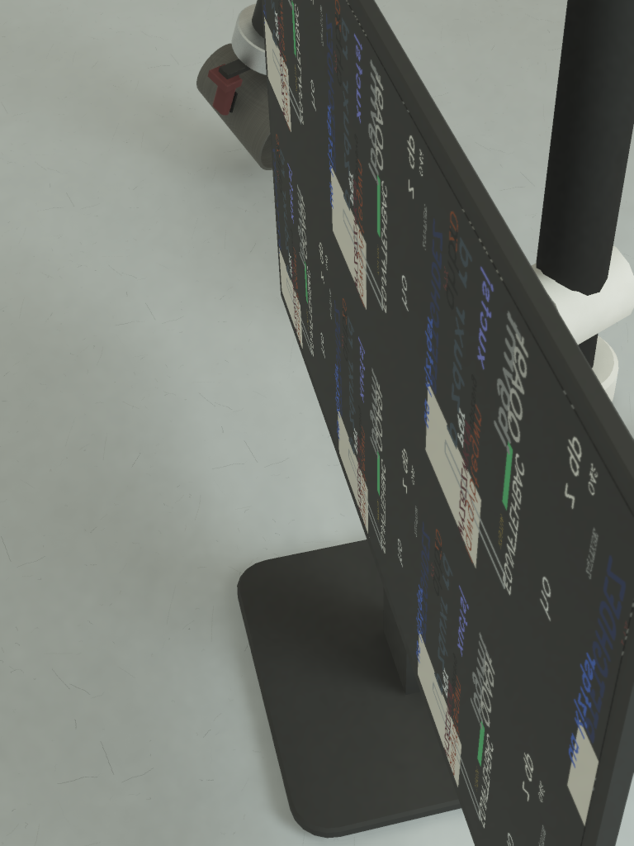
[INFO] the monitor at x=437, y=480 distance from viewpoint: 61.2 centimeters
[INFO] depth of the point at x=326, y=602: 91.5 centimeters
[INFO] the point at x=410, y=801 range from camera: 80.3 centimeters
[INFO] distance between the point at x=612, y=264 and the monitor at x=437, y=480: 43.9 centimeters
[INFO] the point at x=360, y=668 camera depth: 87.4 centimeters
